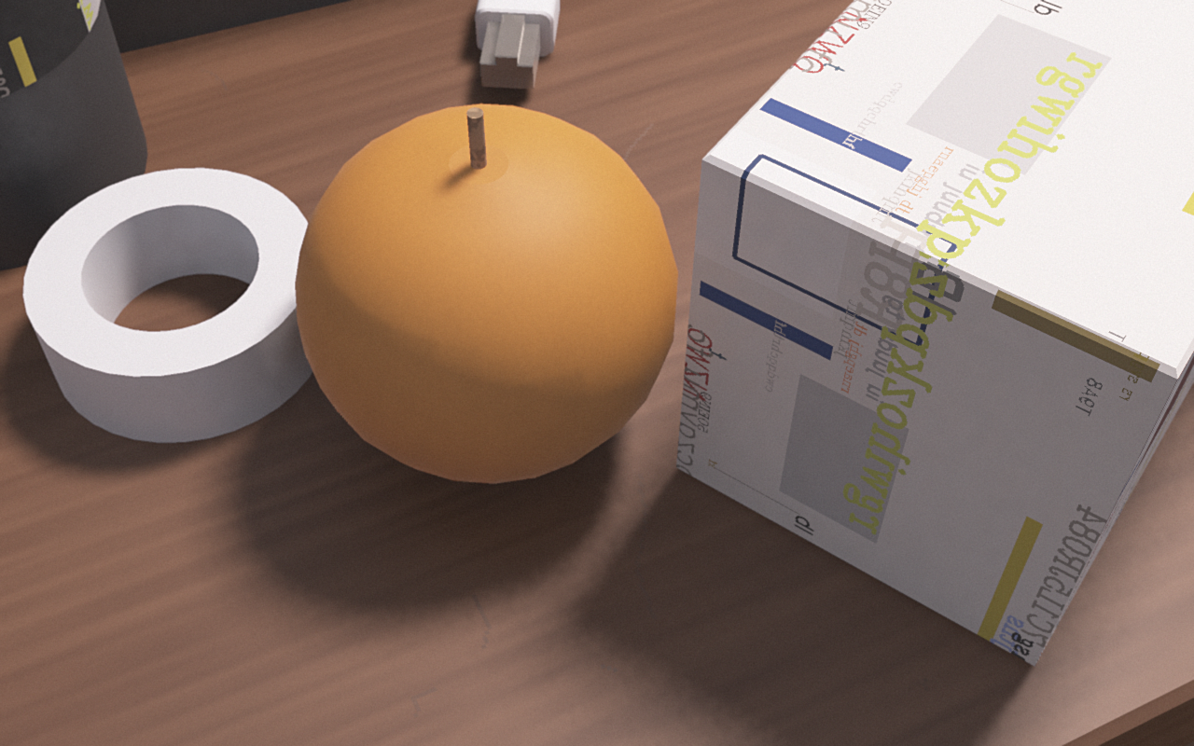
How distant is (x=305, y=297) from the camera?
0.232m

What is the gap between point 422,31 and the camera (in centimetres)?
34.0

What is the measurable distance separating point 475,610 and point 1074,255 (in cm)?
11.2

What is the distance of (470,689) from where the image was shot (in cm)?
23.3

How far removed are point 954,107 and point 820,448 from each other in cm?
5.7

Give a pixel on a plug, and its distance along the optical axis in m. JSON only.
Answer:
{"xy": [514, 39], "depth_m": 0.319}

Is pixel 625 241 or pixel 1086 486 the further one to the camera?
pixel 625 241

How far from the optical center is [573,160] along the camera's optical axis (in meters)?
0.229

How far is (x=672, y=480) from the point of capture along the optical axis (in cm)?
25.9

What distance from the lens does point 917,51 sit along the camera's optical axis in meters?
0.218

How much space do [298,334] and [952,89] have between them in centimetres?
12.3

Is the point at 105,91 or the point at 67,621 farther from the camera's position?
the point at 105,91

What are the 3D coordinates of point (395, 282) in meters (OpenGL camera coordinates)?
(-0.030, 0.014, -0.218)

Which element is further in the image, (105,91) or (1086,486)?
(105,91)

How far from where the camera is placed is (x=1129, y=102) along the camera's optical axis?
8.29 inches

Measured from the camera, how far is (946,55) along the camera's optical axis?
8.54 inches

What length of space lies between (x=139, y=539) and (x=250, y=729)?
43mm

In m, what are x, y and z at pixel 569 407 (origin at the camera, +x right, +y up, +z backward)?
(-0.004, -0.005, -0.226)
